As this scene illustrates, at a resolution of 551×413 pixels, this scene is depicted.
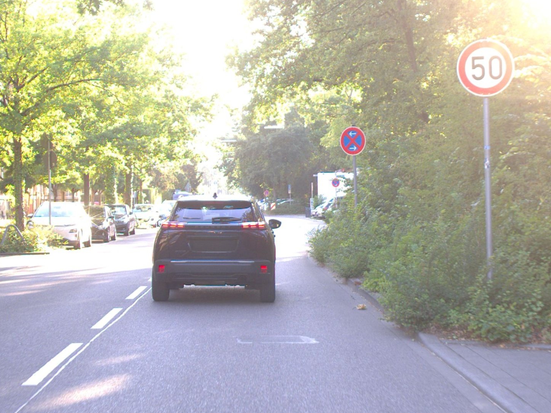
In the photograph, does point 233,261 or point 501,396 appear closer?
point 501,396

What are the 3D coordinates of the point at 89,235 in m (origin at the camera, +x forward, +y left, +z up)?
(42.50, 6.05, -0.93)

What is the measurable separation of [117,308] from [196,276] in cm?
115

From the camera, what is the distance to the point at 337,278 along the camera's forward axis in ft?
81.5

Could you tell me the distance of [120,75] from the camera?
3770 centimetres

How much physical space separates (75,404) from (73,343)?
3873 millimetres

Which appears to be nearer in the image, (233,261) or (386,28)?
(233,261)

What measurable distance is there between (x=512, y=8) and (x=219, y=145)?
5436 cm

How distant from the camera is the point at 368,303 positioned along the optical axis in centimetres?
1884

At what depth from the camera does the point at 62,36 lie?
36.5 metres

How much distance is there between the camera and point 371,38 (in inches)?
1245

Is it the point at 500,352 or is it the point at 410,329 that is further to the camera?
the point at 410,329

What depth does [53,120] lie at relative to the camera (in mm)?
38501

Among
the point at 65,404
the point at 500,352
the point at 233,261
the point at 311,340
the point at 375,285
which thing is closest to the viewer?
the point at 65,404

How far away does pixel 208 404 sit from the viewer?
374 inches

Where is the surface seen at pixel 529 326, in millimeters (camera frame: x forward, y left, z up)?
(12893, -2493, -1175)

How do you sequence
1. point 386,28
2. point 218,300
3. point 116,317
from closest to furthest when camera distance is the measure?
point 116,317 < point 218,300 < point 386,28

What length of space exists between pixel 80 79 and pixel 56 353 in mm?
27586

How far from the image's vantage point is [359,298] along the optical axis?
19593mm

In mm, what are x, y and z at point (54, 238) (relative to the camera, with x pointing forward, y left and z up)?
(39079, 6621, -948)

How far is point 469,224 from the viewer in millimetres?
16868

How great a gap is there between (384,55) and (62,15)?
41.2ft

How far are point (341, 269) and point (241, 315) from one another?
448 inches
